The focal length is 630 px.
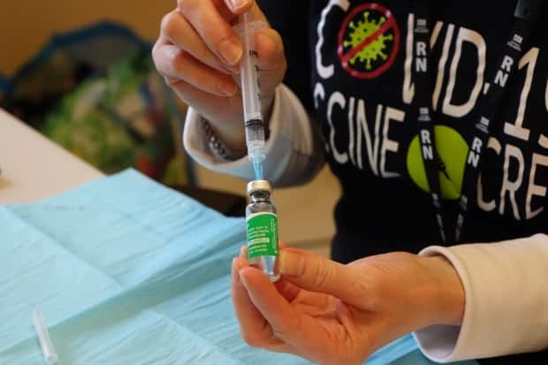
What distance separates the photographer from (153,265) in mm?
626

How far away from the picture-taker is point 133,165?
1.62m

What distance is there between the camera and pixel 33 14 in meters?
1.71

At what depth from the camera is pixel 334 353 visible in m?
0.46

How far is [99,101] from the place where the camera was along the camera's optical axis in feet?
5.26

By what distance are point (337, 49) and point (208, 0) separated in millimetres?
193

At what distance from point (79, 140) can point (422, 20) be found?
1129 millimetres

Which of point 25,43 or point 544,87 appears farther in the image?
point 25,43

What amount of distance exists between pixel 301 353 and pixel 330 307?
0.18ft

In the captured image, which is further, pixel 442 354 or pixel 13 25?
pixel 13 25

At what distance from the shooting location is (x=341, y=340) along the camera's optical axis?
0.46 metres

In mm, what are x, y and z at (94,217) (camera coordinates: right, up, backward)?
(-201, -39, -704)

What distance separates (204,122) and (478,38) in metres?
0.31

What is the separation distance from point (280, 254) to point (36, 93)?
4.54 ft

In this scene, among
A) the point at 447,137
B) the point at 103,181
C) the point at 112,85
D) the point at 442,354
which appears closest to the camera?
the point at 442,354

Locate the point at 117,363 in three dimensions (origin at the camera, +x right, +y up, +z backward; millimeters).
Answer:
(-129, -150, -521)

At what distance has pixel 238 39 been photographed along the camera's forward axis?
0.56 metres

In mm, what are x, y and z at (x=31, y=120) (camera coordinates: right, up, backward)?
(-619, 158, -1607)

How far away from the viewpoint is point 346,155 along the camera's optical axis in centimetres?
74

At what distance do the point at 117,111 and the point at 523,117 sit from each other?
121 cm

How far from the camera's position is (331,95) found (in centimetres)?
71

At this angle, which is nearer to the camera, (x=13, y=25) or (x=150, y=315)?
(x=150, y=315)

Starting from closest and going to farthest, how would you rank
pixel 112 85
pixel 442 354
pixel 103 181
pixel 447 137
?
1. pixel 442 354
2. pixel 447 137
3. pixel 103 181
4. pixel 112 85
